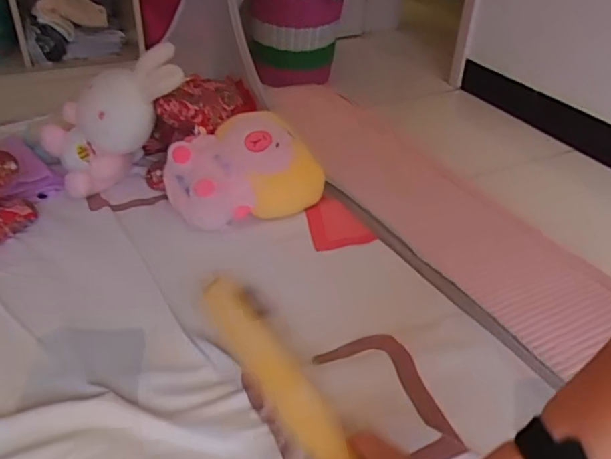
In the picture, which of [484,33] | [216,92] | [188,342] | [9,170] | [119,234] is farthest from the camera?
[484,33]

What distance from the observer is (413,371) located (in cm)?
54.4

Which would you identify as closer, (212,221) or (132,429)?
(132,429)

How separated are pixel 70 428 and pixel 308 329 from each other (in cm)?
25.4

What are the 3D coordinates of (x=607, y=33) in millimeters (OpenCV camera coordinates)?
(813, -525, 1441)

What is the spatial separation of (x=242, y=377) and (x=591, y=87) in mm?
1437

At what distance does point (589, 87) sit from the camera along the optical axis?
1.539 m

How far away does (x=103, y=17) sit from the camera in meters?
1.793

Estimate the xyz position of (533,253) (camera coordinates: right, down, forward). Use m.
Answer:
(0.310, 0.033, 0.729)

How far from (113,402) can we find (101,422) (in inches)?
0.82

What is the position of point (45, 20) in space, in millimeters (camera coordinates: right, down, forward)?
(-798, -640, 1643)

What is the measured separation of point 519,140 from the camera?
1.618m

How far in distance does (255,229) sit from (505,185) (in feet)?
3.443

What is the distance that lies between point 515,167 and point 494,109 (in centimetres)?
32.5

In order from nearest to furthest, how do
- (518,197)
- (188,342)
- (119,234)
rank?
(188,342) → (119,234) → (518,197)

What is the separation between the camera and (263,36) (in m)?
1.805

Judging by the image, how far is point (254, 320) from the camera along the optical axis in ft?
1.752

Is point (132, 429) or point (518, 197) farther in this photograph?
point (518, 197)

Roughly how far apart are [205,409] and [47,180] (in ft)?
1.525

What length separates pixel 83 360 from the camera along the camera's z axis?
55.4 cm

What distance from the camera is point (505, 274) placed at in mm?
699

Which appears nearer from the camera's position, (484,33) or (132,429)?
(132,429)

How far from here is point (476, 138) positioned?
1626 mm
